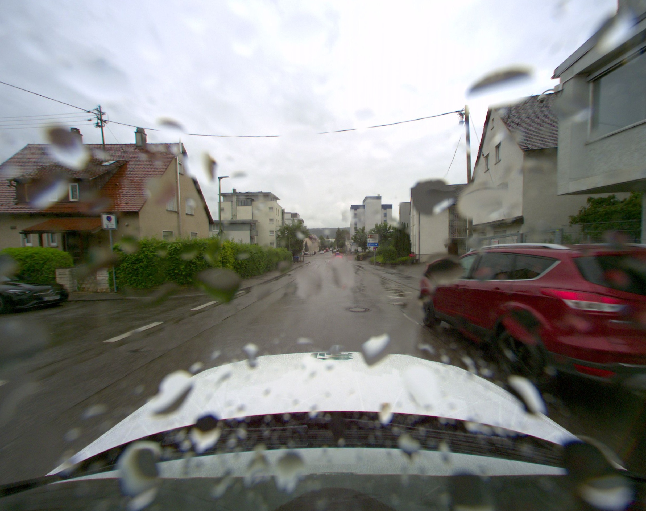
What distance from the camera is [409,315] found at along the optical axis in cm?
649

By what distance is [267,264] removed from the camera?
79.7 ft

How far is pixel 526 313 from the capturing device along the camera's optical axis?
9.19 ft

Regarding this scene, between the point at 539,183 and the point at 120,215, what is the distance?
22.6 m

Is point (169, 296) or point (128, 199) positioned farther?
point (128, 199)

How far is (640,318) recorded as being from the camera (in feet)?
7.30

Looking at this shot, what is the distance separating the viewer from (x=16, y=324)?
23.0 ft

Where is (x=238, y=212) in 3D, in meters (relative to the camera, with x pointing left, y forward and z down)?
(19.03, 58.28, -9.49)

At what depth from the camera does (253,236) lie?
55.2m

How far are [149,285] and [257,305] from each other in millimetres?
6461

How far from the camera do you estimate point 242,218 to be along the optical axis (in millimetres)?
58408

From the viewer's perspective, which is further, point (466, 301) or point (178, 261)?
point (178, 261)

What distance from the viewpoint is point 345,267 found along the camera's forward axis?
34.5m

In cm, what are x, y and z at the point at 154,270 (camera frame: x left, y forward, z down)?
(759, 1176, 68)

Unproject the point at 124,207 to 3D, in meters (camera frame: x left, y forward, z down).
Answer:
(10.71, 14.11, -2.56)

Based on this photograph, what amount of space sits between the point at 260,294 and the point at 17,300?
295 inches

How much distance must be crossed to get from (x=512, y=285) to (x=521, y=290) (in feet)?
0.43

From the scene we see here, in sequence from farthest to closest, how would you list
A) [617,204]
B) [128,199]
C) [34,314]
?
[128,199] > [617,204] > [34,314]

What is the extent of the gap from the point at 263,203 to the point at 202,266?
49.2m

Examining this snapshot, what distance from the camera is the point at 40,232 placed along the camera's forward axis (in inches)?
496

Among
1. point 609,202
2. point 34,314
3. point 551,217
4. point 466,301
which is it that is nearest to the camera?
point 466,301

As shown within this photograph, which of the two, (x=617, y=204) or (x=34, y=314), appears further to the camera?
(x=617, y=204)

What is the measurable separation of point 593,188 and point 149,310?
661 inches
